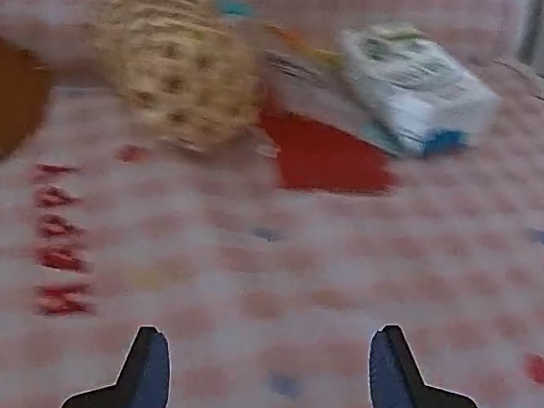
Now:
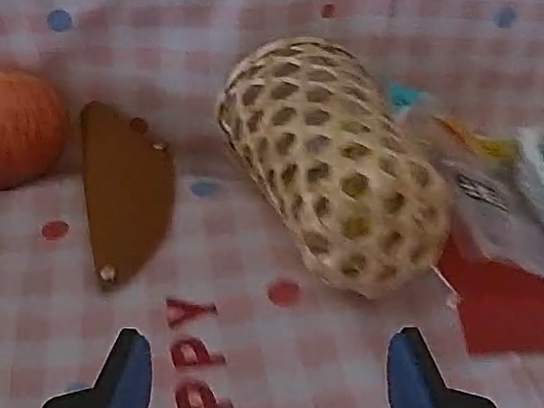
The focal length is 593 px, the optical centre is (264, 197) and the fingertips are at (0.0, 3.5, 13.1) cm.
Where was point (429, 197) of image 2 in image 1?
[233, 60]
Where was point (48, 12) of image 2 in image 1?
out of view
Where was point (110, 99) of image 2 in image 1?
[2, 34]
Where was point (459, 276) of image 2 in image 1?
[277, 135]
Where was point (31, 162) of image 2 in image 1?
out of view
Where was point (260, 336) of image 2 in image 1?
[109, 183]
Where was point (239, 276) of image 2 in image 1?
[96, 146]
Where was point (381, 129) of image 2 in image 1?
[200, 17]
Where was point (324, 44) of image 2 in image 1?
out of view
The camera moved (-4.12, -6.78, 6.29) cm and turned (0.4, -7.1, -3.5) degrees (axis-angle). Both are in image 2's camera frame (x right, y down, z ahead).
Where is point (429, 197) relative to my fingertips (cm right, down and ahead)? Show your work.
In image 1: (233, 60)
Lens distortion: small
Without the rotation = (233, 60) rotated by (-0.4, 7.1, 3.5) degrees = (315, 65)
Shift in y = 65 - 197 = -132 px
Pixels from centre = 65 - 197 = -132 px
Depth = (focal length × move down - pixels from centre × move ahead) / shift = (593 × (-6.78) - (-132) × 6.29) / (-132) = (-4020.54 - (-830.28)) / (-132) = -3190.26 / (-132) = 24.2 cm
Right of the camera ≈ 6.9 cm
Down from the camera ≈ 0.0 cm
Offset = (right, down, depth) - fingertips = (6.9, 0.0, 24.2) - (0.0, 3.5, 13.1) = (6.9, -3.5, 11.1) cm
Between the fingers? no
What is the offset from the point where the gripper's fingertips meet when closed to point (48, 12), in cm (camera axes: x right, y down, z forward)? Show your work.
In image 1: out of view, so can't triangulate
Estimated depth ≈ 30.9 cm
Right of the camera ≈ -12.3 cm
Down from the camera ≈ -10.6 cm
Offset = (right, down, depth) - fingertips = (-12.3, -10.6, 30.9) - (0.0, 3.5, 13.1) = (-12.3, -14.1, 17.8) cm
Between the fingers? no
